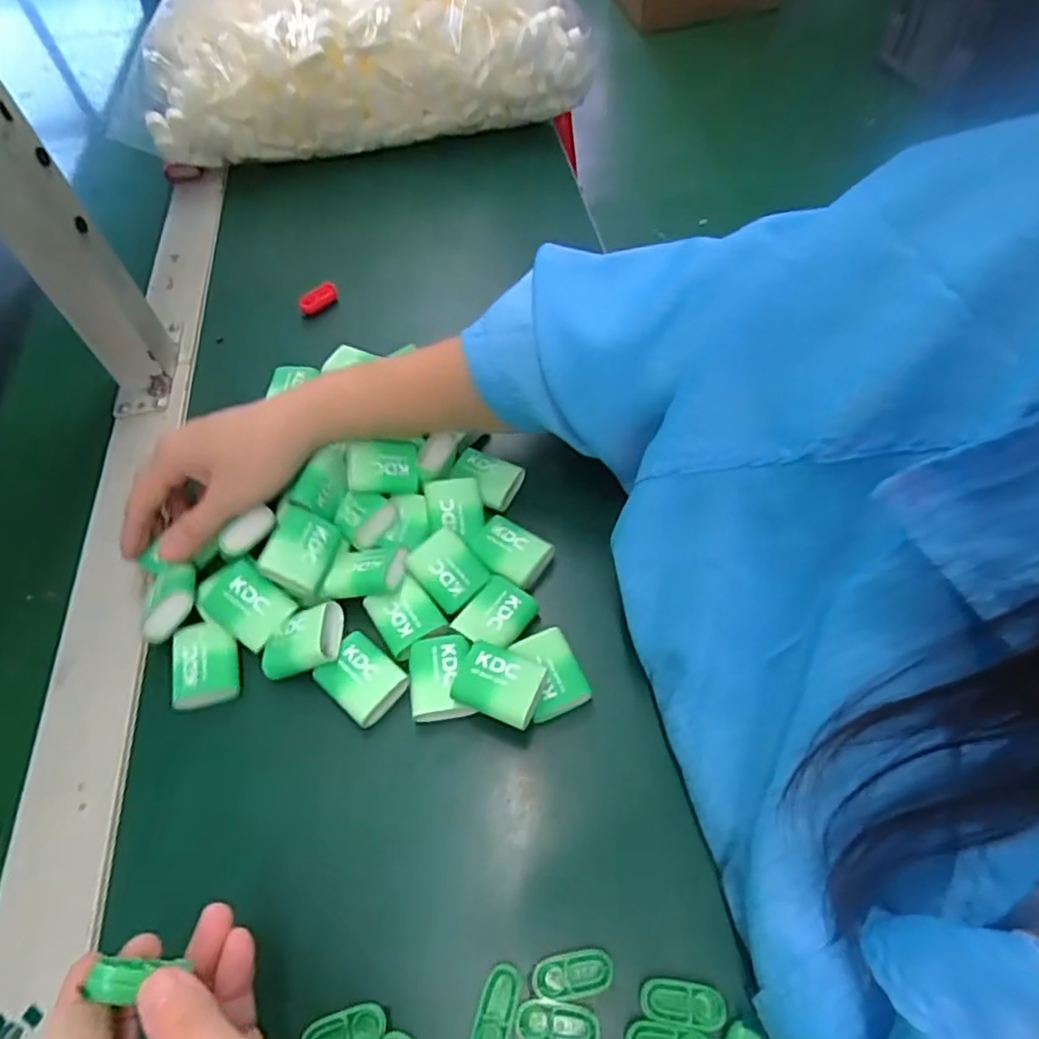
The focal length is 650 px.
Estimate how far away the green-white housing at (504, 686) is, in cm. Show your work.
Opposite edges: (458, 666), (539, 700)
True size ≈ 4.5 cm
Apparent size = √((539 − 458)² + (700 − 666)²) = 88 px
Depth = focal length × true size ÷ apparent size = 650 × 4.5 ÷ 88 = 33.2 cm
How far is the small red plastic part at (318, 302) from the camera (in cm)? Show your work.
Opposite edges: (299, 310), (337, 288)
True size ≈ 3.7 cm
Apparent size = √((337 − 299)² + (310 − 288)²) = 44 px
Depth = focal length × true size ÷ apparent size = 650 × 3.7 ÷ 44 = 54.7 cm
